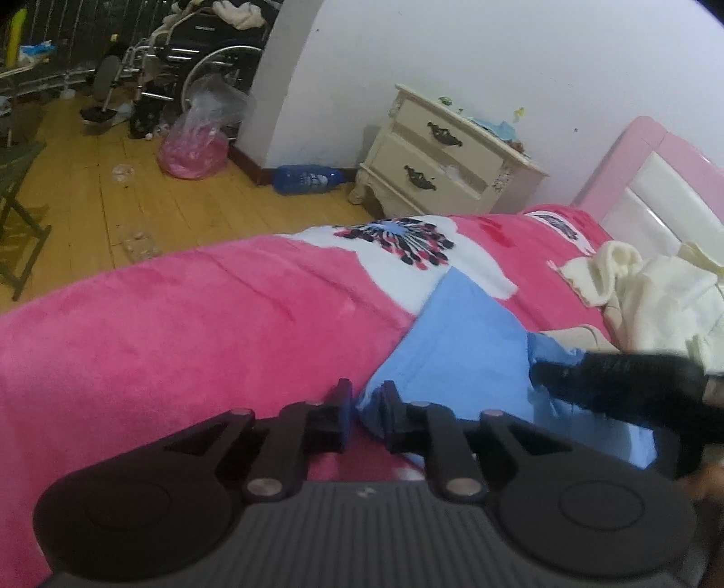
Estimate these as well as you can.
Query: From this vantage point, how far off is the blue garment located at x=462, y=344, in cm?
Result: 21.9
Query: Which of pixel x=105, y=184 or the pink blanket located at x=181, y=335 is the shorter distance from the camera?
Result: pink blanket located at x=181, y=335
Query: In this image, which is closer: pixel x=301, y=246 or pixel x=178, y=194?
Result: pixel x=301, y=246
Query: Find which of pixel x=545, y=438 and pixel x=529, y=78 lies farther from the camera.
Result: pixel x=529, y=78
